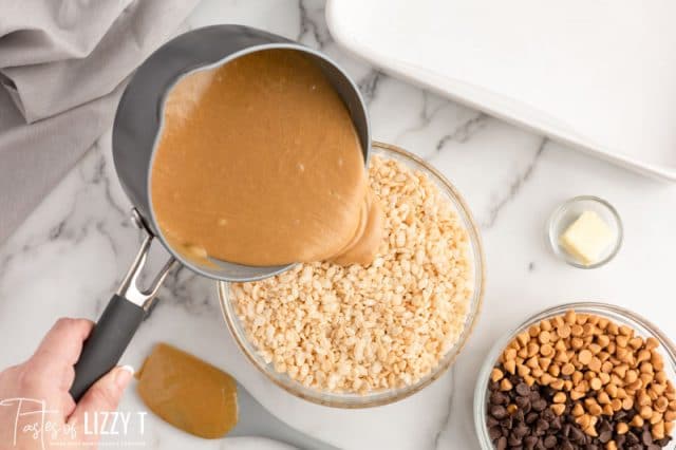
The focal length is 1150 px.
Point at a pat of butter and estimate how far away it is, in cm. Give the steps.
Location: (587, 238)
Edges: (571, 255), (603, 221)
Size in the image = sqrt((603 - 571)^2 + (255 - 221)^2) = 47 px
True size: about 4.4 cm
Depth = focal length * true size / size in the image = 1150 * 4.4 / 47 = 107.7 cm
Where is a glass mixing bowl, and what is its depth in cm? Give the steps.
Location: (392, 392)
Edges: (290, 392), (470, 214)
Size in the image = sqrt((470 - 290)^2 + (392 - 214)^2) = 253 px
True size: about 23.7 cm
Depth = focal length * true size / size in the image = 1150 * 23.7 / 253 = 107.7 cm
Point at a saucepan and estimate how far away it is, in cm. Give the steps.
Location: (141, 162)
Edges: (77, 396), (245, 29)
Size in the image = sqrt((245 - 77)^2 + (396 - 29)^2) = 404 px
True size: about 30.3 cm
Depth = focal length * true size / size in the image = 1150 * 30.3 / 404 = 86.2 cm
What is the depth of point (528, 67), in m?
1.115
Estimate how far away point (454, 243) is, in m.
1.084
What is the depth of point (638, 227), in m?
1.122
